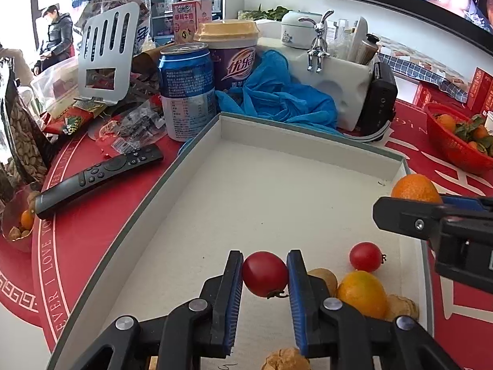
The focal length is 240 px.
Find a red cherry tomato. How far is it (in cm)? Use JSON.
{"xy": [264, 273], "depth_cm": 10.6}
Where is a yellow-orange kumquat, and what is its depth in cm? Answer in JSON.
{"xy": [363, 294], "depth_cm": 12.5}
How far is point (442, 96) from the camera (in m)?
1.062
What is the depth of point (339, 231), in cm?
19.4
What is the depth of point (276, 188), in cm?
22.4
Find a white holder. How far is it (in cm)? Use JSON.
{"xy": [343, 85], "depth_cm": 26.9}
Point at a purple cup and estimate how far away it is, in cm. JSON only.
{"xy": [235, 62], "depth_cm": 25.1}
